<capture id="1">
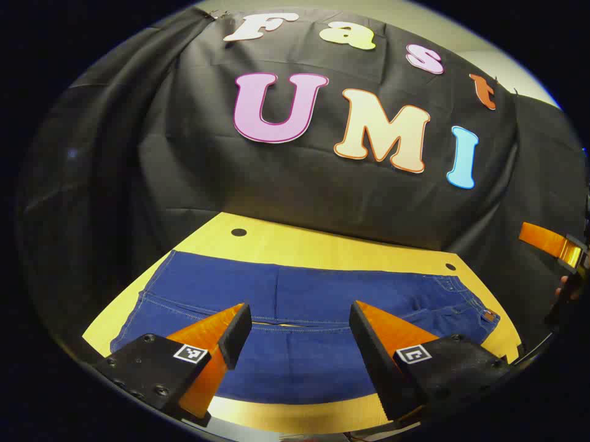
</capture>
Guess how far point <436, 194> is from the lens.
approx. 58.1 centimeters

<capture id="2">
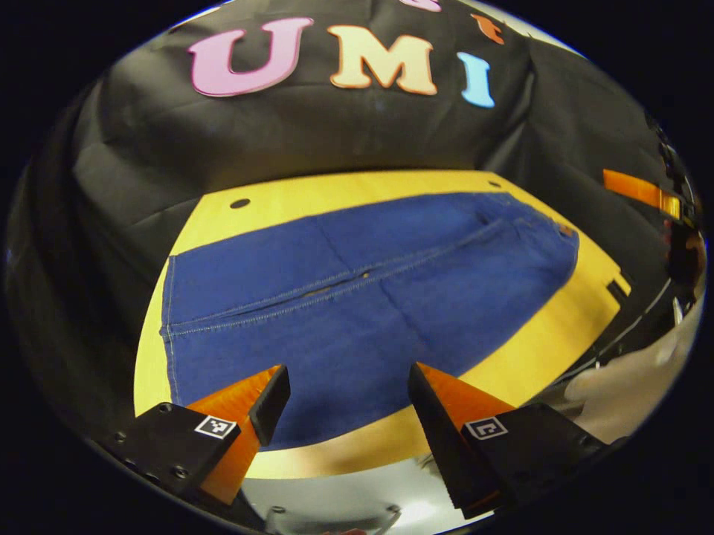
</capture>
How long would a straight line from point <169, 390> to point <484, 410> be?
approx. 30.5 centimeters

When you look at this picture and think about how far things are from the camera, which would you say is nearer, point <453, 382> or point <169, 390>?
point <453, 382>

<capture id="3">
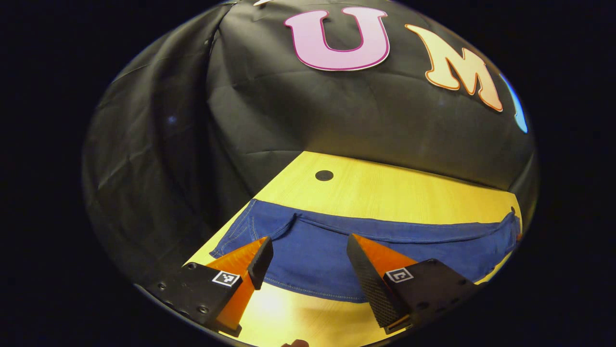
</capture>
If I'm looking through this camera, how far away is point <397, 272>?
approx. 6.3 centimeters

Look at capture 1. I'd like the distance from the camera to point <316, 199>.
approx. 63.7 centimeters

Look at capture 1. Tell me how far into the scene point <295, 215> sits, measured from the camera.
approx. 67.3 centimeters

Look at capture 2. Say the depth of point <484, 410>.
approx. 7.5 centimeters

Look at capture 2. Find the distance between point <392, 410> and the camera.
approx. 18.8 centimeters

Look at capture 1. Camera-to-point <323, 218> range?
approx. 66.7 centimeters

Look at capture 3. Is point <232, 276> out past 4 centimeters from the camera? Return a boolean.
true

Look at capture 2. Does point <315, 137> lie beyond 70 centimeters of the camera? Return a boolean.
false

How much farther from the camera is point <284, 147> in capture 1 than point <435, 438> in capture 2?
49.2 centimeters

